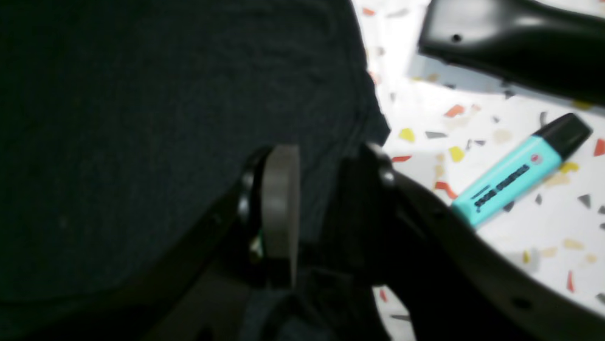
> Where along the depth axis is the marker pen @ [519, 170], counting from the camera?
8.2 inches
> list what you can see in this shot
A large piece of black fabric, a light blue marker-like object with a dark end, a shiny black object in the top right corner, dark gripper fingers and a white speckled surface.
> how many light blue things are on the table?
just one
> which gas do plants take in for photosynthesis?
carbon dioxide
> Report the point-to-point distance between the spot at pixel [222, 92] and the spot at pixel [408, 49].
5.6 inches
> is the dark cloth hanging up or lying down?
lying on the surface
